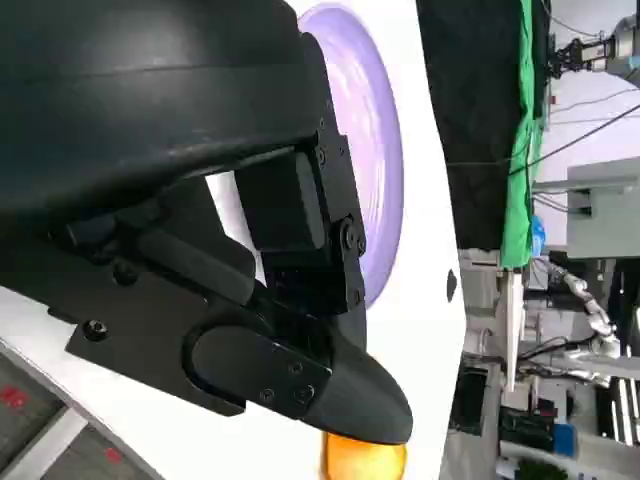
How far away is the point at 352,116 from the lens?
0.993ft

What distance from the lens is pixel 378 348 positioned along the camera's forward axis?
1.264 ft
